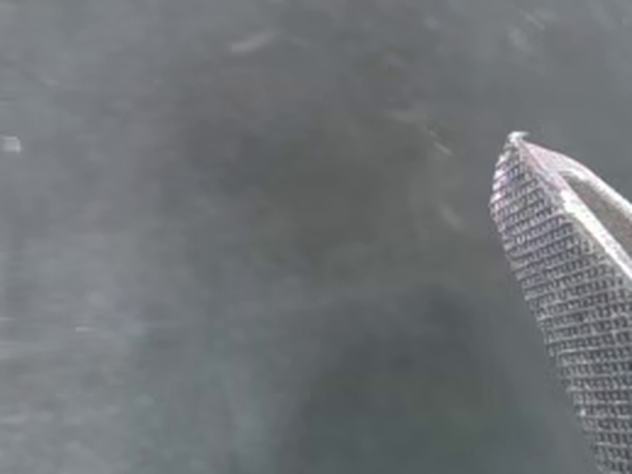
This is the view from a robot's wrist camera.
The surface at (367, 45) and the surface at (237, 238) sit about 0.100 metres from each other.
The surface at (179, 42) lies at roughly 0.327 metres from the camera.
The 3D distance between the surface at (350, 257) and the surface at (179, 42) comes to 0.114 metres.
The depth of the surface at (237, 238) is 0.311 metres.
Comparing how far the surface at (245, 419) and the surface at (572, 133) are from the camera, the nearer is the surface at (245, 419).
